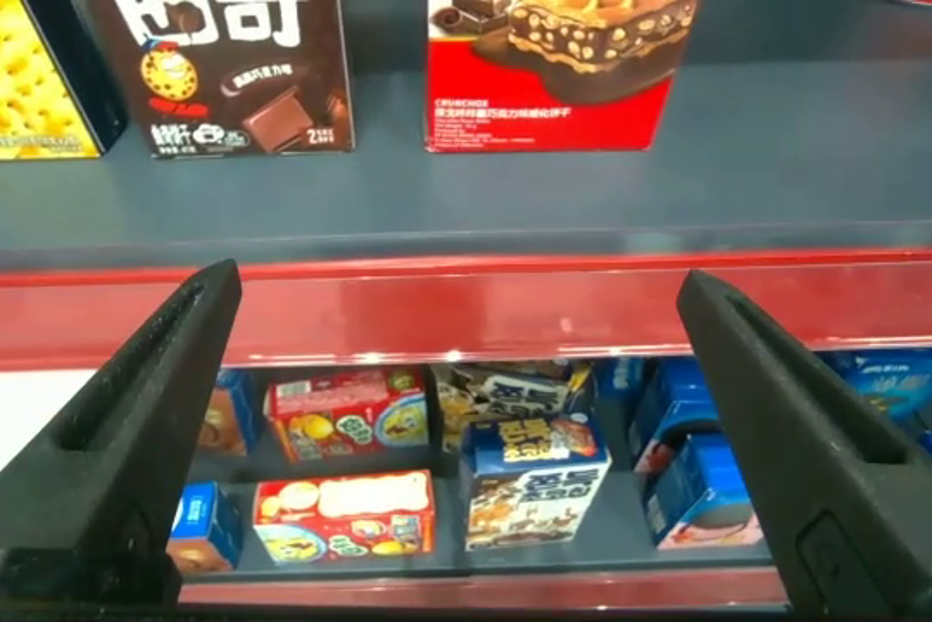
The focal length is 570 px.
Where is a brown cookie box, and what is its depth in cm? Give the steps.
Position in the image: (225, 69)
Edge pixels: (116, 79), (347, 79)
Size in pixels = 347 − 116 = 231 px
Physical size ≈ 9.2 cm
Distance from the camera = focal length × physical size / size in pixels = 570 × 9.2 / 231 = 22.7 cm
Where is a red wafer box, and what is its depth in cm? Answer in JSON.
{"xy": [553, 69], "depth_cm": 22.0}
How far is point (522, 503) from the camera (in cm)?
45.8
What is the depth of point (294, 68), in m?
0.222
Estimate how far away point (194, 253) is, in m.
0.220
